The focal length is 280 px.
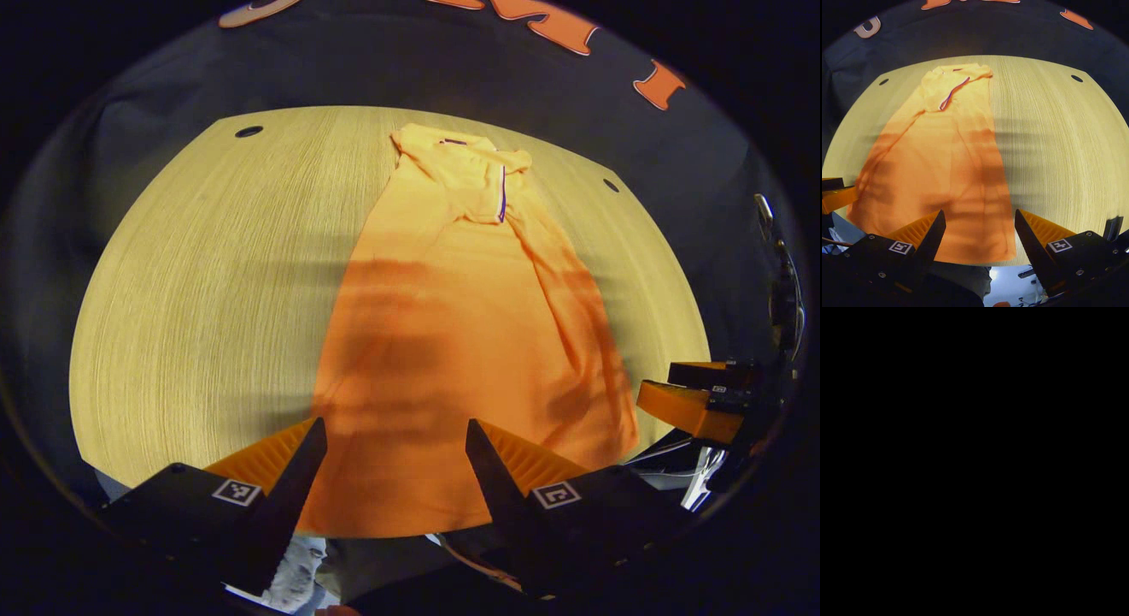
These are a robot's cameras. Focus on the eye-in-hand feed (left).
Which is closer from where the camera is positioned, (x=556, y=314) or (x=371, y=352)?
(x=371, y=352)

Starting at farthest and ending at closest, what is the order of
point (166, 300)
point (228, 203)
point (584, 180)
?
point (584, 180) > point (228, 203) > point (166, 300)

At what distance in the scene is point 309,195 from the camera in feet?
0.994

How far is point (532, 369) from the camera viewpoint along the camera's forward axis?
242mm

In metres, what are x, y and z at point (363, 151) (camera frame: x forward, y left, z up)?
(0.368, 0.072, 0.284)

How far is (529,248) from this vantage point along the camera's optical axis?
1.018ft

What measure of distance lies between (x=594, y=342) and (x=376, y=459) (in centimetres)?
27.1

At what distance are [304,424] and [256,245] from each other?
223 mm

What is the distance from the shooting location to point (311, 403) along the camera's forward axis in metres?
0.198

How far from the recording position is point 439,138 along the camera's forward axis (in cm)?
41.8

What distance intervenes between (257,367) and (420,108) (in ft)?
2.146

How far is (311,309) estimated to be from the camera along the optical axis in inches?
9.22

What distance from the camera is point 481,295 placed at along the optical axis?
270 millimetres

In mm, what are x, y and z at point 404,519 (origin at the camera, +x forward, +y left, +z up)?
(160, 3, -197)

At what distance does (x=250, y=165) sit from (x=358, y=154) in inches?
6.90

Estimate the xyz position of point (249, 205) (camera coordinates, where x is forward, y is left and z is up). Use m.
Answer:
(0.282, 0.202, 0.149)

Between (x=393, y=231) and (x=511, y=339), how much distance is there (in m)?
0.179

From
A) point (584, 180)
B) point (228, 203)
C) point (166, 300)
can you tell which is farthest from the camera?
point (584, 180)

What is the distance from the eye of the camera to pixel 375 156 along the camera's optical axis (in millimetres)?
365

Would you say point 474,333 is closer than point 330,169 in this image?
Yes

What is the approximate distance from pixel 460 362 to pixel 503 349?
0.156 feet

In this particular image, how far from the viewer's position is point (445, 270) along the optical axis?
0.276m

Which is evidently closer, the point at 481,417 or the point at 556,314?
the point at 481,417
